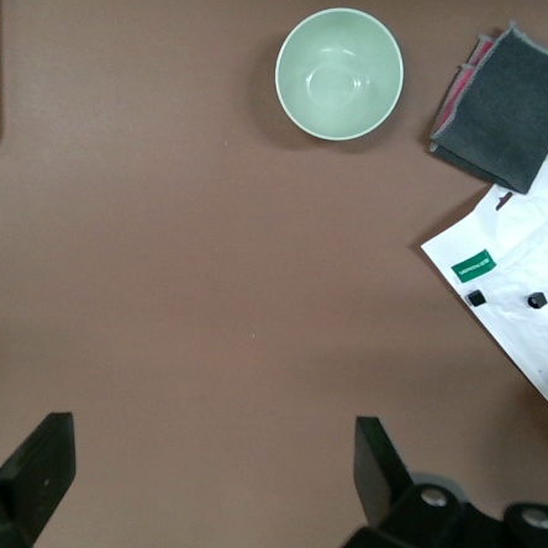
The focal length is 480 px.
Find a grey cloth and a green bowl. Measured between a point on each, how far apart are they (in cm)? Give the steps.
Grey cloth: at (500, 131), depth ≈ 48.9 cm
Green bowl: at (338, 73), depth ≈ 48.9 cm
Gap in the image plane ≈ 17.7 cm
Depth gap = 48.9 - 48.9 = 0.0 cm
Total distance = sqrt(gap in the image plane^2 + depth gap^2) = sqrt(17.7^2 + 0.0^2) = 17.7 cm
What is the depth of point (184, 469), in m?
0.57
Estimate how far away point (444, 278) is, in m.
0.53
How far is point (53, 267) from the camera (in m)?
0.54
